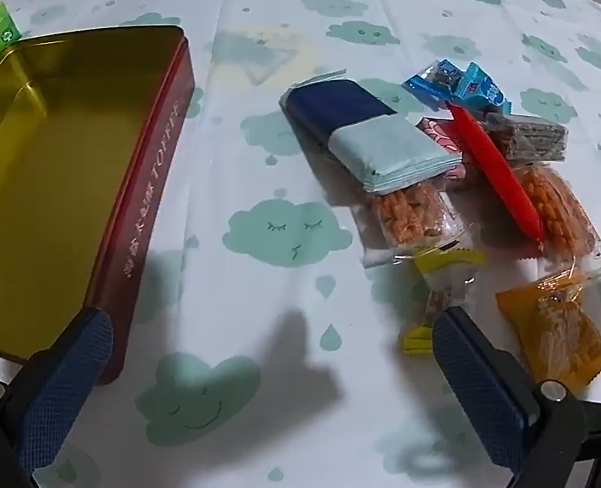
true distance the spot at x=454, y=424 to the spot at x=140, y=332 (inches) = 6.8
the spot at x=454, y=424 z-depth (inches) = 7.0
the spot at x=324, y=290 depth value (inches) = 8.1
the spot at x=247, y=119 z distance from camera (inches) = 10.1
shallower of the spot at x=218, y=413 and the spot at x=214, y=209 = spot at x=218, y=413
the spot at x=324, y=290 to the spot at x=247, y=119 straight line (inches) = 5.2
estimated depth of the spot at x=229, y=292 (inches) = 8.0
